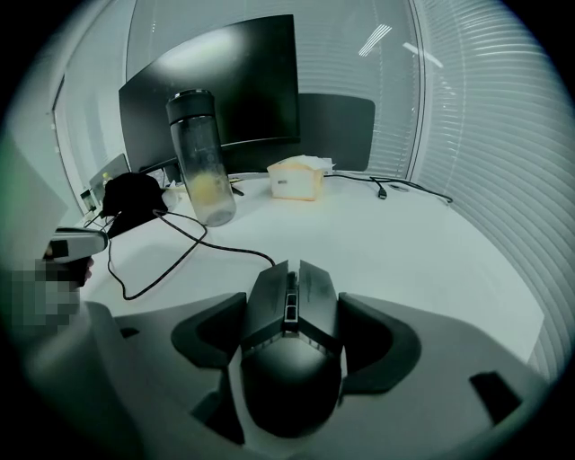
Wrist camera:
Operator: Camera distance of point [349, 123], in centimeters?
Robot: About 32.8cm.
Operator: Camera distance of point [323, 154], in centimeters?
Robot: About 39.3cm.
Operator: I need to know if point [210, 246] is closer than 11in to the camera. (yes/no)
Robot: Yes.
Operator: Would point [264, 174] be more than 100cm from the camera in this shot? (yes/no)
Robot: No.
